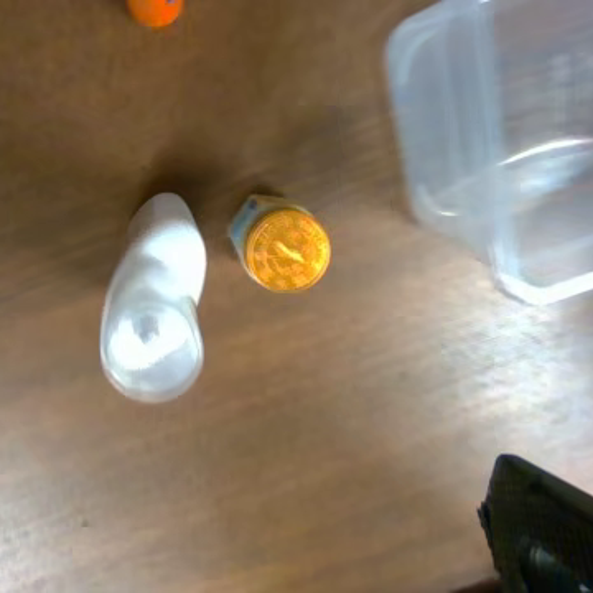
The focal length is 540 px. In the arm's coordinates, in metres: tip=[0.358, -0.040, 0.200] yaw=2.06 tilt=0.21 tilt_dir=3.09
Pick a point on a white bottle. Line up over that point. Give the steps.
White bottle: pixel (154, 300)
Going straight down, the gripper lands at: (203, 339)
Error right in the picture ~ -0.015 m
Error up in the picture ~ 0.012 m
Picture right, in the arm's axes = (cos(yaw), sin(yaw)) = (cos(2.06), sin(2.06)) = (-0.470, 0.883)
Picture up, in the arm's axes = (-sin(yaw), cos(yaw)) = (-0.883, -0.470)
Move = error right * picture right + error up * picture up = -0.015 * (-0.470, 0.883) + 0.012 * (-0.883, -0.470) = (-0.004, -0.019) m
Target = tip + move = (0.358, -0.040) + (-0.004, -0.019) = (0.354, -0.059) m
Distance to move = sqrt((-0.004)**2 + (-0.019)**2) = 0.019 m
Lined up already (within 0.02 m)? 0.019 < 0.02, so yes
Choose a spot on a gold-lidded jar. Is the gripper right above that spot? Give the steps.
Gold-lidded jar: pixel (280, 247)
Going straight down, the gripper lands at: (203, 339)
Error right in the picture ~ 0.039 m
Error up in the picture ~ 0.014 m
Picture right, in the arm's axes = (cos(yaw), sin(yaw)) = (cos(2.06), sin(2.06)) = (-0.470, 0.883)
Picture up, in the arm's axes = (-sin(yaw), cos(yaw)) = (-0.883, -0.470)
Move = error right * picture right + error up * picture up = 0.039 * (-0.470, 0.883) + 0.014 * (-0.883, -0.470) = (-0.031, 0.028) m
Target = tip + move = (0.358, -0.040) + (-0.031, 0.028) = (0.327, -0.012) m
Distance to move = sqrt((-0.031)**2 + 0.028**2) = 0.042 m
Lined up (within 0.02 m)? 0.042 >= 0.02, so no
